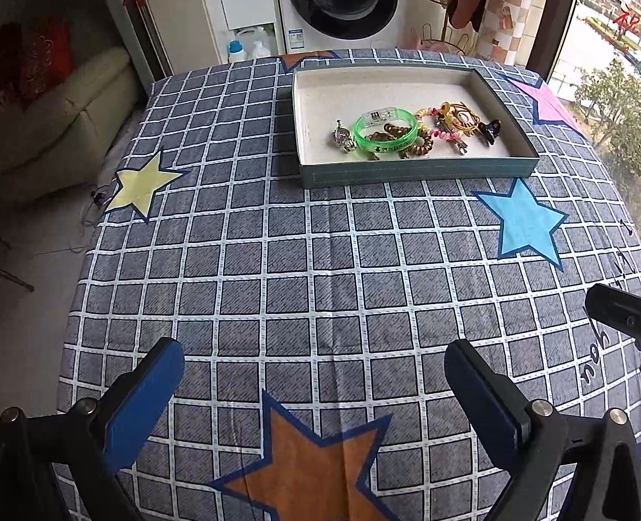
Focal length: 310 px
Determine the distance from the spot at pixel x=465, y=210 to the shallow grey-blue tray at x=416, y=171. Write NOT_FOUND for anything that's not in the picture.
Approximately 6.7cm.

At which pixel can you see a silver trinket, and how far away, in centimetres? Write NOT_FOUND for anything that's not in the picture.
x=343, y=138, 34.7cm

What's the distance to the spot at pixel x=353, y=0 from the camera position?
Approximately 97.3cm.

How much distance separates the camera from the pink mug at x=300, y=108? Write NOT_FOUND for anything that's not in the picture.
NOT_FOUND

Estimate how far from the lens the checked blue-grey cloth at x=310, y=269 is. Write NOT_FOUND for anything that's not in the picture.
Approximately 28.7cm.

